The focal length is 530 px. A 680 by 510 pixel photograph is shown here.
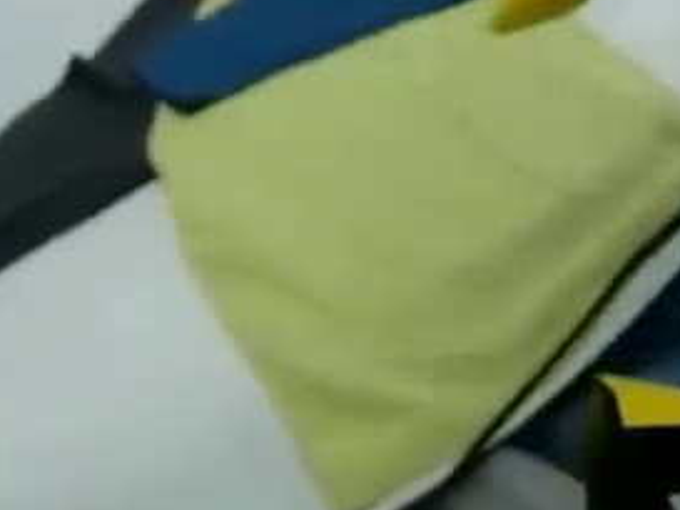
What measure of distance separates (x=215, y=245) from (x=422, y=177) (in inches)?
5.27

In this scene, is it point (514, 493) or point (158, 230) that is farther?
point (158, 230)

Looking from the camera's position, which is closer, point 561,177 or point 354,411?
point 354,411

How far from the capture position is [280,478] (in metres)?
0.258

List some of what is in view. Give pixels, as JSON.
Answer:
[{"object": "black cable", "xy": [554, 354]}]

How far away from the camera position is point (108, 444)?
0.863 ft

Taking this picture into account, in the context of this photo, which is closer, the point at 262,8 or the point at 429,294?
the point at 429,294

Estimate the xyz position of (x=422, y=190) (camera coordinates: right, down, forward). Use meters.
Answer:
(0.051, -0.039, 0.323)

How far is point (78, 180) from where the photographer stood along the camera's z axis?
333 millimetres

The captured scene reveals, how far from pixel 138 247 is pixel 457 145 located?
0.704 ft

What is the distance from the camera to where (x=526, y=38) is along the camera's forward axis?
0.377m

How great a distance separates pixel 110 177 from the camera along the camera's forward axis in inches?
13.15

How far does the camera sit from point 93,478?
0.833ft

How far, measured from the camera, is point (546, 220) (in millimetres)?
311

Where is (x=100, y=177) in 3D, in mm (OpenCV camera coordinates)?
(-163, -50, 333)

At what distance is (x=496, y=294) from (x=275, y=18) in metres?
0.272

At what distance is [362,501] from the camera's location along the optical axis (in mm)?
251

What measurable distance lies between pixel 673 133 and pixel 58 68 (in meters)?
0.502
